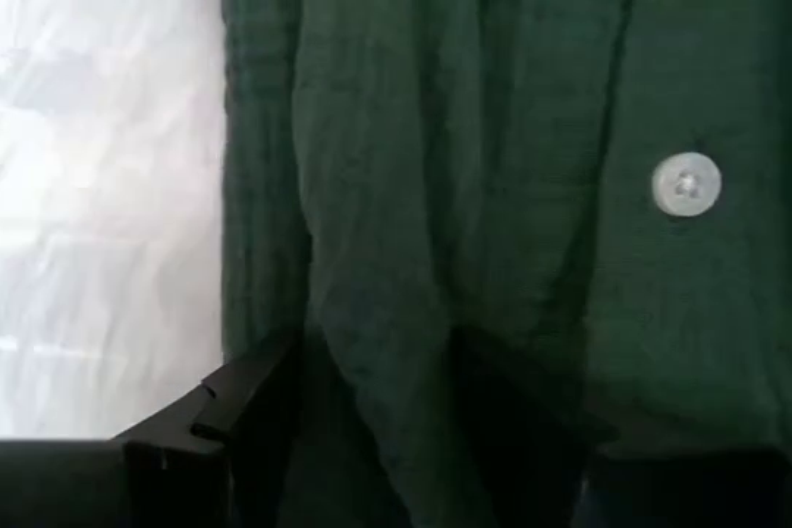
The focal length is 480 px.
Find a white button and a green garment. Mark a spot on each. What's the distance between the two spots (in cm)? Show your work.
White button: pixel (687, 175), depth ≈ 10.5 cm
Green garment: pixel (459, 126), depth ≈ 11.0 cm
Gap in the image plane ≈ 5.1 cm
Depth gap = 11.0 - 10.5 = 0.5 cm
Total distance = √(gap in the image plane² + depth gap²) = √(5.1² + 0.5²) = 5.1 cm
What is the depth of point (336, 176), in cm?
10.4
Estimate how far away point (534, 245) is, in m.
0.108
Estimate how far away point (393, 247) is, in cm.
10.3
